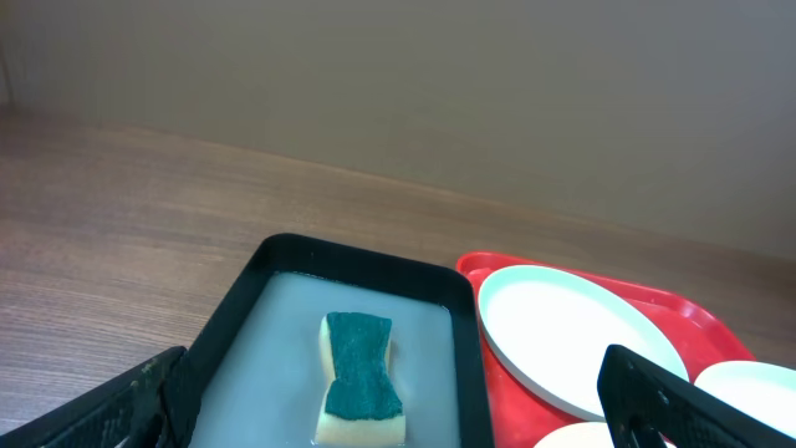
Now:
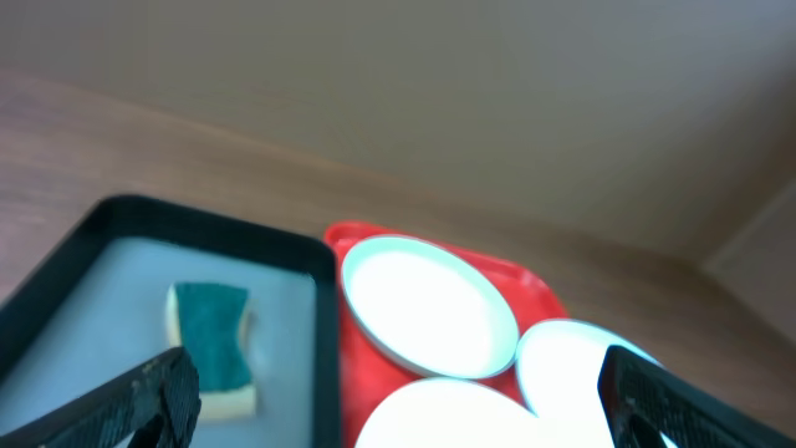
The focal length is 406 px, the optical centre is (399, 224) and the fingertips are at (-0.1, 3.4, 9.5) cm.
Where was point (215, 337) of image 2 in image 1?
[365, 366]
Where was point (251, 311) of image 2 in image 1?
[394, 342]
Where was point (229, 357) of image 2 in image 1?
[379, 386]
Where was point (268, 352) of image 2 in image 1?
[412, 383]
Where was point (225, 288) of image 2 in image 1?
[370, 317]
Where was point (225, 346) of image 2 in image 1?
[375, 375]
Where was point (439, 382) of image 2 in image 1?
[599, 427]
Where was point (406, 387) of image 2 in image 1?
[561, 430]
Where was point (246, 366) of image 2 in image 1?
[395, 395]
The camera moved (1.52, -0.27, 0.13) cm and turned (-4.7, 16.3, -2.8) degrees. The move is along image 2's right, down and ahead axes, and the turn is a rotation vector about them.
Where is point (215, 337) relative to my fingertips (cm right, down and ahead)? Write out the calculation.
Match in image 1: (365, 366)
Lens distortion: small, but there's too little parallax to triangulate reliably
Estimated depth ≈ 25.3 cm
Right of the camera = (x - centre x) * depth / focal length = (215 - 399) * 25.3 / 406 = -11.5 cm
Down from the camera = (y - centre y) * depth / focal length = (337 - 224) * 25.3 / 406 = 7.0 cm
From the fingertips = (right, down, depth) - fingertips = (-11.5, 7.0, 25.3) - (-0.1, 3.4, 9.5) = (-11.4, 3.6, 15.8) cm
Would the fingertips close on that exact spot? no
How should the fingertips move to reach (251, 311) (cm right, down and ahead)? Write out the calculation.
Match in image 1: (394, 342)
Lens distortion: small
Without the rotation = (394, 342) rotated by (4.7, -16.3, 2.8) degrees = (271, 308)
Disparity in x = 271 - 251 = 20 px
Pixels from centre = 271 - 399 = -128 px
Depth = (focal length * move right - pixels from centre * move ahead) / disparity = (406 * 1.52 - (-128) * 0.13) / 20 = (617.12 - (-16.64)) / 20 = 633.76 / 20 = 31.7 cm
Right of the camera = (x - centre x) * depth / focal length = (251 - 399) * 31.7 / 406 = -11.6 cm
Down from the camera = (y - centre y) * depth / focal length = (311 - 224) * 31.7 / 406 = 6.8 cm
From the fingertips = (right, down, depth) - fingertips = (-11.6, 6.8, 31.7) - (-0.1, 3.4, 9.5) = (-11.5, 3.4, 22.2) cm
Would the fingertips close on that exact spot? no
